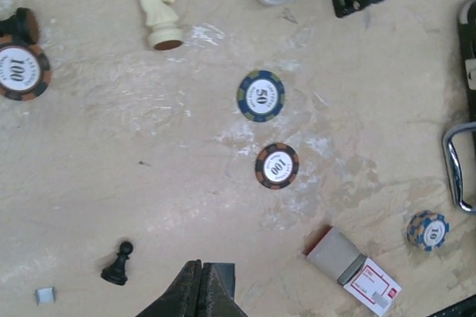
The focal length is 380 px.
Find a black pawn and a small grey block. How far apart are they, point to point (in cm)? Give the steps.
Black pawn: pixel (113, 274), depth: about 28.9 cm
Small grey block: pixel (46, 292), depth: about 29.3 cm
Difference across the image: about 5.6 cm
Depth difference = 29.3 - 28.9 = 0.4 cm
Total distance = sqrt(difference across the image^2 + depth difference^2) = sqrt(5.6^2 + 0.4^2) = 5.6 cm
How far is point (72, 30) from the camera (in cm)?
24.8
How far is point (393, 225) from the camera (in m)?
0.385
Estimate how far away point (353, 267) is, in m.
0.376
